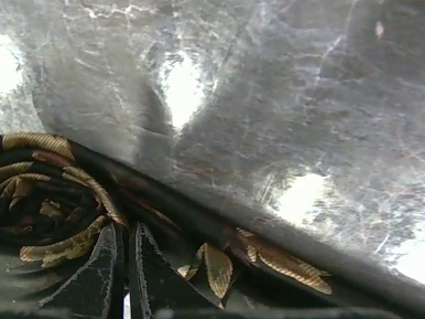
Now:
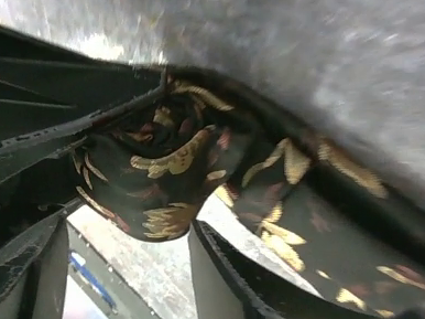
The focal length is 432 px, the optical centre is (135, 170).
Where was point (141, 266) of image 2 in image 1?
hidden
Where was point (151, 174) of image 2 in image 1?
moved
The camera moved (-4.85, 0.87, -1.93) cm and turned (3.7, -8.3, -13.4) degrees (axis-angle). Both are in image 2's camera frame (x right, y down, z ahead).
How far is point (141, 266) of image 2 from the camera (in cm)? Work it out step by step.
Match in image 1: hidden, so can't triangulate
Estimated depth: about 33.1 cm
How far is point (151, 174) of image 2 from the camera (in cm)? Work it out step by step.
Match in image 1: it moved, so can't triangulate
Estimated depth: about 15.1 cm
